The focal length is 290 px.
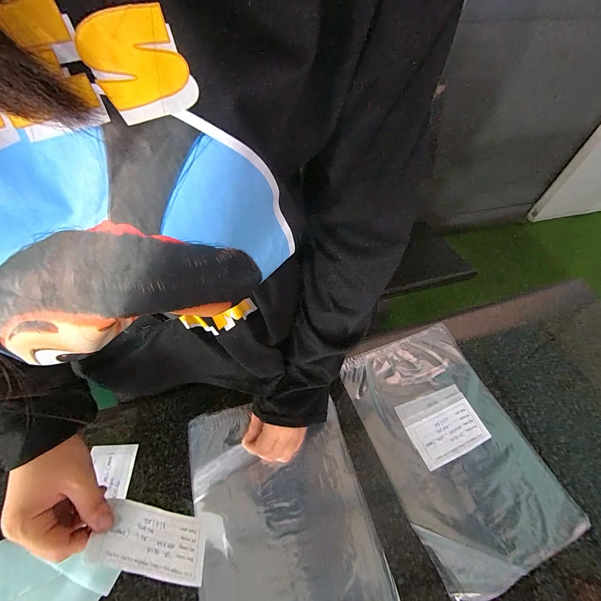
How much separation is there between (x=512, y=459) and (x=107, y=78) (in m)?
0.530

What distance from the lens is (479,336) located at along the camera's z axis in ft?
1.617

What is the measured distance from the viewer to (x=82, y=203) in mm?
123

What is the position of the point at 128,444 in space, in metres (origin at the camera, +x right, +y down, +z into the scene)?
(-0.228, 0.192, 0.381)

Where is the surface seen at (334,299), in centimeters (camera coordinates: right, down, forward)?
(3.8, 0.0, 32.1)

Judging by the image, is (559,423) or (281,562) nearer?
(281,562)

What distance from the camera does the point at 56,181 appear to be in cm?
11.9

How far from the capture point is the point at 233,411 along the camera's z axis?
394 millimetres

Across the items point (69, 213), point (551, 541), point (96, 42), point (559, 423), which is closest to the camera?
point (96, 42)

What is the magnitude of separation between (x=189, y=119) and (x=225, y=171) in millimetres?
20

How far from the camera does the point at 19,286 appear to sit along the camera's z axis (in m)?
0.139

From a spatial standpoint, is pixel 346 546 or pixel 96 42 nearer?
pixel 96 42

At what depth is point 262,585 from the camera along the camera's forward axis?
1.009ft

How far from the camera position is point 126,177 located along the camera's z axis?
0.112 metres

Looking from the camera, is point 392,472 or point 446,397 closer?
point 392,472

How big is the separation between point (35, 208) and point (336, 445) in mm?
387

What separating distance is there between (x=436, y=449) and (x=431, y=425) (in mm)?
30

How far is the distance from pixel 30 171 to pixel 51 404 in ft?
0.736

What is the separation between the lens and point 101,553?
0.228 meters

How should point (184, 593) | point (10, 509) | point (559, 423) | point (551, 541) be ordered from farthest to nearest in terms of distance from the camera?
point (559, 423)
point (551, 541)
point (184, 593)
point (10, 509)

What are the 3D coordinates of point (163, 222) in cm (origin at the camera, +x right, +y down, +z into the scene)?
(-5.4, -3.0, 11.6)

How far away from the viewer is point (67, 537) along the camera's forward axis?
22.6 cm
